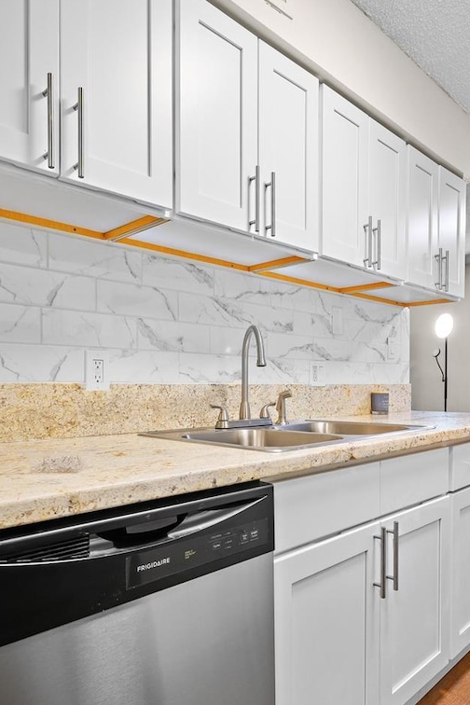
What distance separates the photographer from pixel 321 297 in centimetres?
255

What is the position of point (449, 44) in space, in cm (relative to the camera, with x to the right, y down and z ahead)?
(91, -131, 235)

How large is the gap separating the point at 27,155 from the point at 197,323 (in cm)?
93

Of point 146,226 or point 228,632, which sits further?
point 146,226

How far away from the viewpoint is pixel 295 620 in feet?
3.82

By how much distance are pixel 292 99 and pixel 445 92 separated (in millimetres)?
1303

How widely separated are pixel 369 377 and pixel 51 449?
1.95 m

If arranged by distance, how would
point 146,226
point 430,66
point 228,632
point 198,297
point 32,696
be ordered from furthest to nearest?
point 430,66, point 198,297, point 146,226, point 228,632, point 32,696

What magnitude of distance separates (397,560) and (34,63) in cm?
153

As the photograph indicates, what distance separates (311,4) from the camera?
189 cm

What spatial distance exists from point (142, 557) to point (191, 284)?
1.24 meters

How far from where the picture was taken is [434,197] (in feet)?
8.58

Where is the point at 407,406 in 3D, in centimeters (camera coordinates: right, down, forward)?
(102, 32, 311)

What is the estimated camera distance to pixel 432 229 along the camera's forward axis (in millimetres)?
2583

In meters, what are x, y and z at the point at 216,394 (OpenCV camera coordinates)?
(-0.07, 0.16, 1.98)

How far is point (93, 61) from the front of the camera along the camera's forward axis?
4.15 feet

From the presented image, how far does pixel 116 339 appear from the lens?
5.59 ft

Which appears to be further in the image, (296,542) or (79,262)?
(79,262)

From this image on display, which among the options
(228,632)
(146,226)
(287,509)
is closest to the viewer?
(228,632)

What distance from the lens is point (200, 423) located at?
191 centimetres

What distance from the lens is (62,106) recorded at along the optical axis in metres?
1.20

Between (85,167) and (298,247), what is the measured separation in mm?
807

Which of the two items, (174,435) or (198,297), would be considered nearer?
(174,435)
